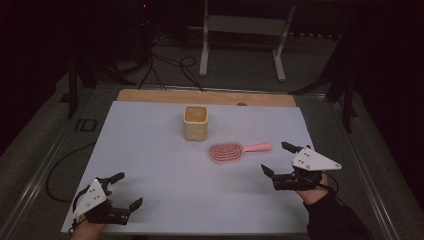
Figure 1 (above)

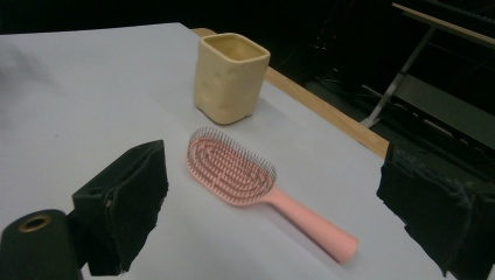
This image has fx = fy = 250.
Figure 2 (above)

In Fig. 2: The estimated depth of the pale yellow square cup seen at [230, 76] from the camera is 334 millimeters.
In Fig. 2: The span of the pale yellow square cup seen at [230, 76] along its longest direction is 138 millimeters.
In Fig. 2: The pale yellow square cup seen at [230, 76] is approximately 98 millimeters in width.
